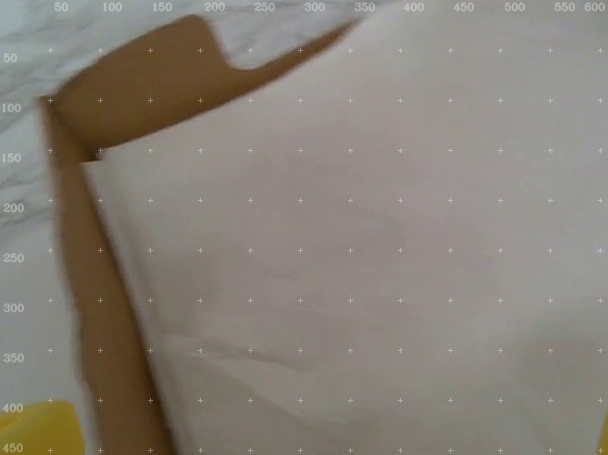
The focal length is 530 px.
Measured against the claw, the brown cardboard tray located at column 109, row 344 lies left.
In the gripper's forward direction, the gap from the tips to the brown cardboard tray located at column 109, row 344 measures four centimetres.
